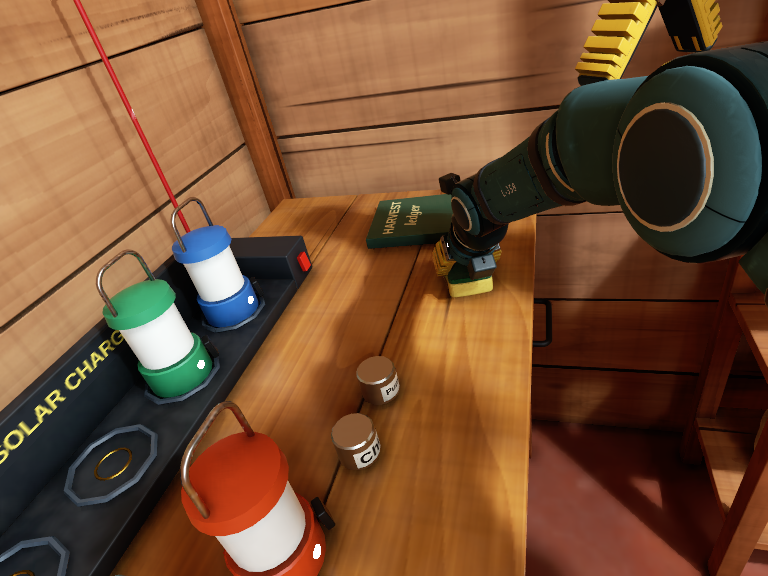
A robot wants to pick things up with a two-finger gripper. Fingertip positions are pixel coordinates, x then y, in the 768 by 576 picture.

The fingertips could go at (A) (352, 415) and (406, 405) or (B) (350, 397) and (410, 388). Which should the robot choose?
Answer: B

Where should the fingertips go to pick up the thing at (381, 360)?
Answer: [[353, 394], [406, 379]]

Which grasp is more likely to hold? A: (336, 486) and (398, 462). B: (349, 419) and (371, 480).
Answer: B

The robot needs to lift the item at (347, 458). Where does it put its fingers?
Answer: [[329, 460], [387, 436]]

